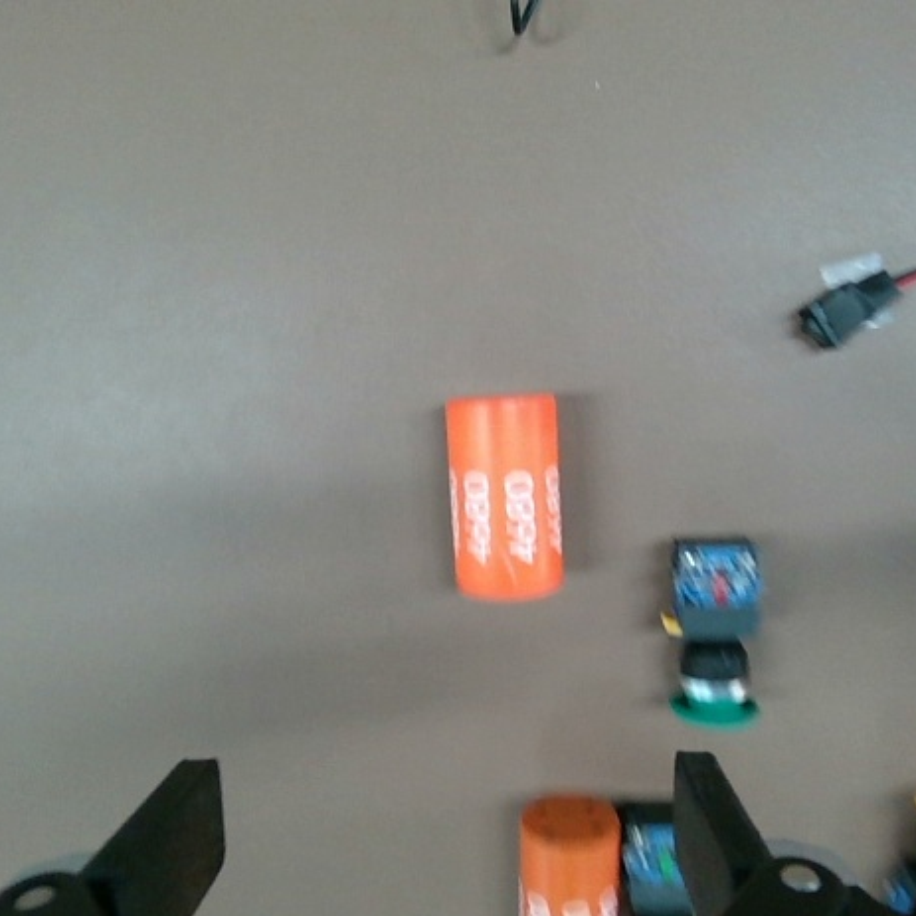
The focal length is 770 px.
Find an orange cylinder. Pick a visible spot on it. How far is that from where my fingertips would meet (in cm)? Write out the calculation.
Where the fingertips would meet: pixel (452, 773), depth: about 16.4 cm
Orange cylinder: pixel (501, 436), depth: about 30.5 cm
Forward = object depth - fingertip depth = 30.5 - 16.4 = 14.1 cm
Right of the fingertips: about 1.1 cm
Down from the fingertips: about -8.1 cm
Straight-line distance = sqrt(forward^2 + right^2 + down^2) = sqrt(14.1^2 + 1.1^2 + (-8.1)^2) = 16.3 cm
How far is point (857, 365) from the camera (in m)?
0.33
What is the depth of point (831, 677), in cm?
34.7
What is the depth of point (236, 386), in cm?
35.0
